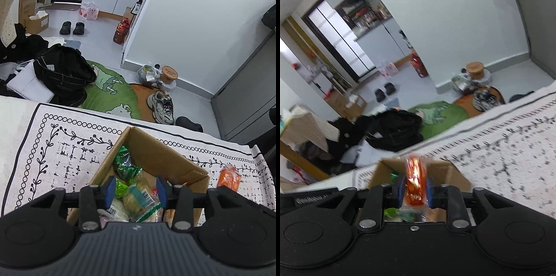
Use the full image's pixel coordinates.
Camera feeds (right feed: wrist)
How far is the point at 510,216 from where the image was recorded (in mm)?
55

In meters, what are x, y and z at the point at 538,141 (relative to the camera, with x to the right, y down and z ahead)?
(0.220, 0.005, 0.229)

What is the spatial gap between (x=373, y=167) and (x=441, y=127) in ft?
2.269

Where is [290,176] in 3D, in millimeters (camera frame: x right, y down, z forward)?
(-1258, 374, 1147)

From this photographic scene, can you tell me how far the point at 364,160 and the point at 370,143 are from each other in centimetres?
12.5

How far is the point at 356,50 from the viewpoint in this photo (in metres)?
2.434

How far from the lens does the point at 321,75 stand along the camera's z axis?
2.230 meters

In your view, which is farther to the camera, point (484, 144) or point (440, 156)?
point (440, 156)

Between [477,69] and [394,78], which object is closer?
[477,69]

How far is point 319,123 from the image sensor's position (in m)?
0.836

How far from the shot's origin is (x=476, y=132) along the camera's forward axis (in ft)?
1.062

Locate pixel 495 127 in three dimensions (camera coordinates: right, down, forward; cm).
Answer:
(16.1, -2.1, 30.1)

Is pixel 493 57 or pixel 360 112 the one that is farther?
pixel 360 112

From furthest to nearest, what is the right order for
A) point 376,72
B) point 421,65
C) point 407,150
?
point 376,72 → point 421,65 → point 407,150

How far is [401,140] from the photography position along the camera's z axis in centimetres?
98.6

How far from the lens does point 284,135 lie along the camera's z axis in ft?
2.952

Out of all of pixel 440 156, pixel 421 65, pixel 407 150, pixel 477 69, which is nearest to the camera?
pixel 440 156

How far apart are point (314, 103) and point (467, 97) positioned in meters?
1.467

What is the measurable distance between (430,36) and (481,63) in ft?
1.353

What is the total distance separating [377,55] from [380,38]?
270 mm

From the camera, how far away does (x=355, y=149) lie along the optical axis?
1.241 metres

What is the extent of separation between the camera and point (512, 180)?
22.7 cm

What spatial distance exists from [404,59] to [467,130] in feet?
7.132
